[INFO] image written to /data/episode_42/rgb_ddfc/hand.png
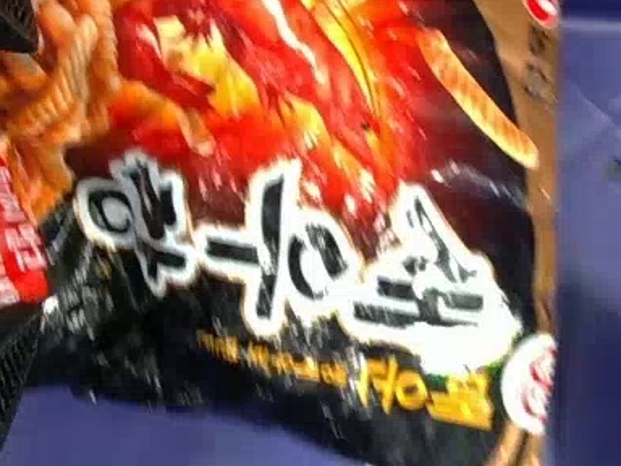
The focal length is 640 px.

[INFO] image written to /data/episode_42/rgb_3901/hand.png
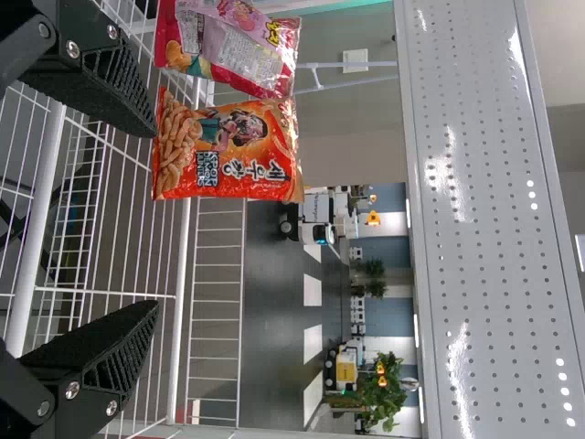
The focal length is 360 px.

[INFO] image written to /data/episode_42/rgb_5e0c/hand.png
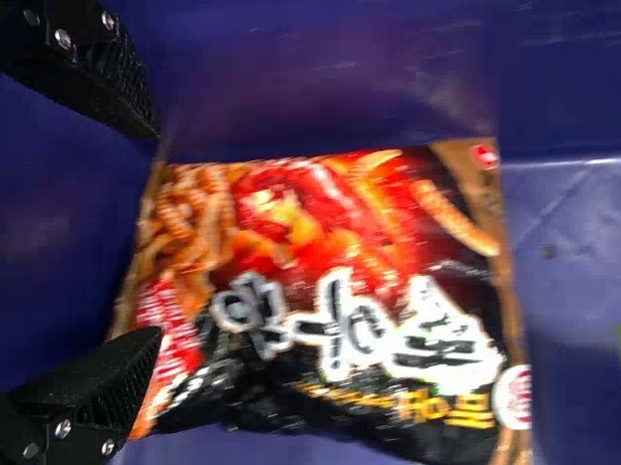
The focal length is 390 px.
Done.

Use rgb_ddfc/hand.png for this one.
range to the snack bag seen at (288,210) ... 18.1 centimeters
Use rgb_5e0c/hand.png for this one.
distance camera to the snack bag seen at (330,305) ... 18.1 centimeters
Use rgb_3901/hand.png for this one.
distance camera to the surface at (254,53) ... 54.4 centimeters
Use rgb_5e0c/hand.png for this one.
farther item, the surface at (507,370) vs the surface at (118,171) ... the surface at (118,171)
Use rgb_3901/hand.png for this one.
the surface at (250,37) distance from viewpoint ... 54.1 centimeters
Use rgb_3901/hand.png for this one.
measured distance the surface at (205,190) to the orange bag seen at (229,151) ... 6.7 centimeters
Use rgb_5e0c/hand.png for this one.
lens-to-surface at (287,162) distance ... 20.6 centimeters
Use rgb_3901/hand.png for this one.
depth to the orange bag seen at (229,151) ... 51.4 centimeters
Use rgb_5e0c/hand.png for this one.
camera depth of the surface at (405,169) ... 19.5 centimeters
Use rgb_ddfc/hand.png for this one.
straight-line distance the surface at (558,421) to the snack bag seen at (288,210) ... 10.8 centimeters
